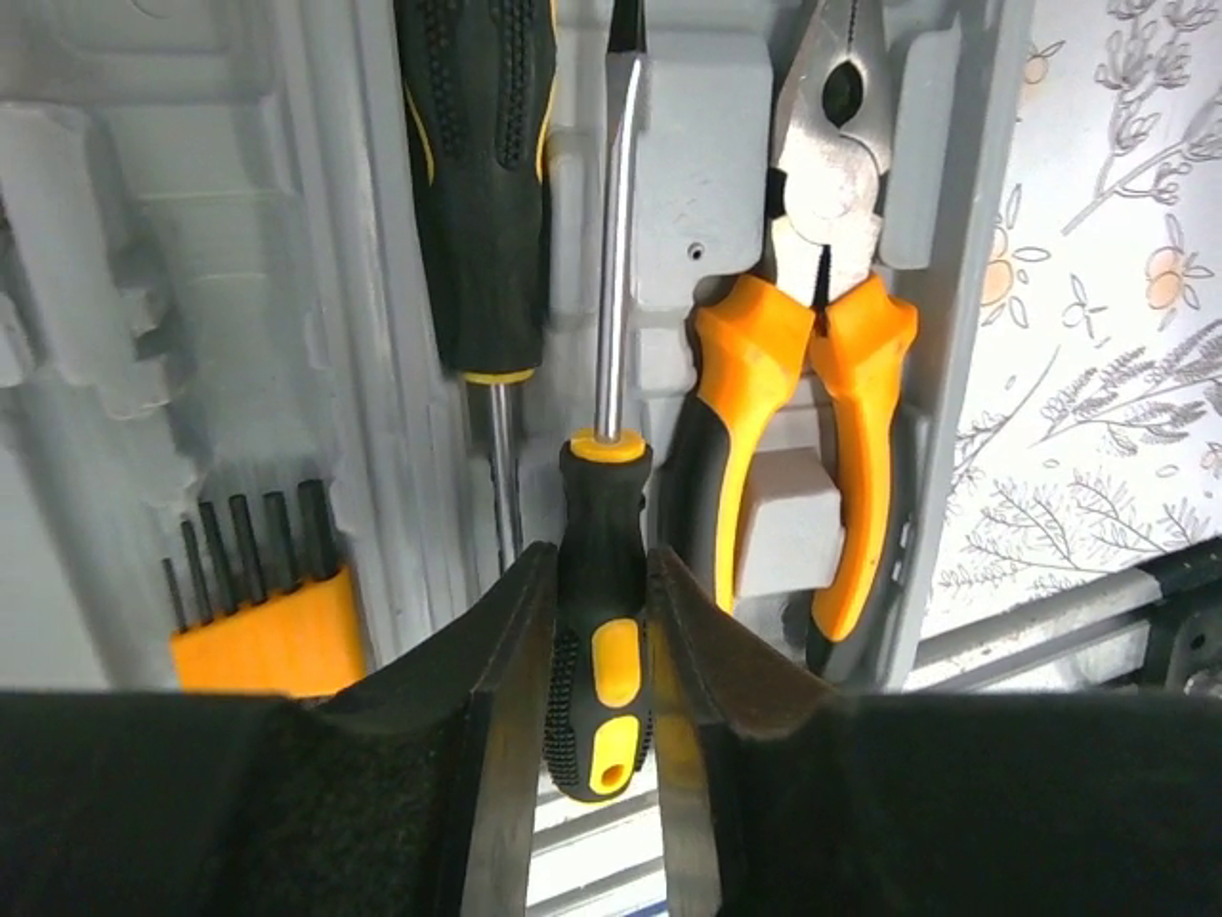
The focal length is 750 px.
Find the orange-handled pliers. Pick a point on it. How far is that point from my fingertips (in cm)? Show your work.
Where the fingertips would meet: at (596, 561), depth ≈ 14.9 cm
Orange-handled pliers: at (812, 304), depth ≈ 15.2 cm
Ahead = object depth - fingertip depth = 15.2 - 14.9 = 0.3 cm
Right of the fingertips ≈ 4.4 cm
Down from the fingertips ≈ -5.2 cm
Total distance = √(ahead² + right² + down²) = √(0.3² + 4.4² + (-5.2)²) = 6.8 cm
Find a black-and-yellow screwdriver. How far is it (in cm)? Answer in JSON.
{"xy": [478, 62], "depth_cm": 11.2}
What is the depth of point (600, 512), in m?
0.139
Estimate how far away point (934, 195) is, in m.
0.149
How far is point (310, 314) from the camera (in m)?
0.131
